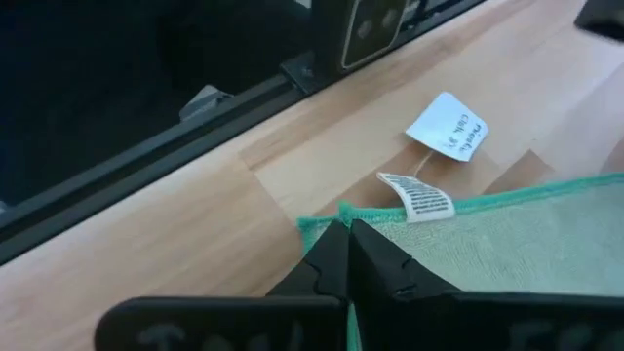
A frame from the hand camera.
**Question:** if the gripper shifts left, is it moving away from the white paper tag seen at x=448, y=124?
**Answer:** Yes.

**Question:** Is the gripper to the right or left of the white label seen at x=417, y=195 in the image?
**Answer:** Left.

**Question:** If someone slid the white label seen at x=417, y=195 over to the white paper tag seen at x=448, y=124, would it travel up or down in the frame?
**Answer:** Up.

